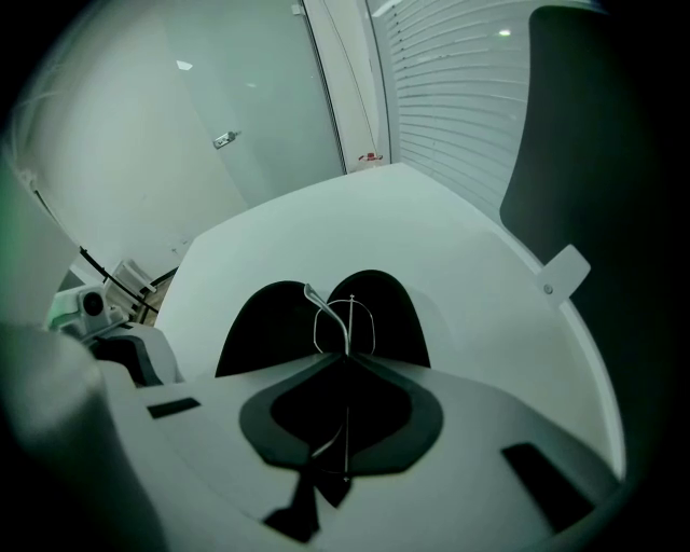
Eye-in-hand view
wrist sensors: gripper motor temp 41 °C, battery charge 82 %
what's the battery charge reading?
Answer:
The battery charge is at 82 %.
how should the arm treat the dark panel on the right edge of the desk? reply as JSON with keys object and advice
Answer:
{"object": "dark panel", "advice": "Leave it in place and keep the arm clear so it doesn't knock the panel or its clamp."}
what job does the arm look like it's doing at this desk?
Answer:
Handling a pair of glasses
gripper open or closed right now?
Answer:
Closed or nearly closed
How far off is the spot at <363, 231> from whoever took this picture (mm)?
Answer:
~202mm.
